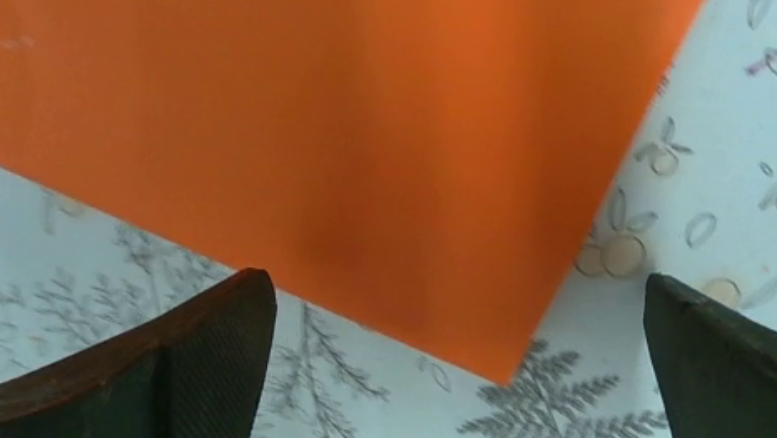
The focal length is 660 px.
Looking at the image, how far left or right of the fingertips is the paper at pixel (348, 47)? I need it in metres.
left by 0.024 metres

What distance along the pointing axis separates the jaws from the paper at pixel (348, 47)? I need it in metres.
approximately 0.035 metres

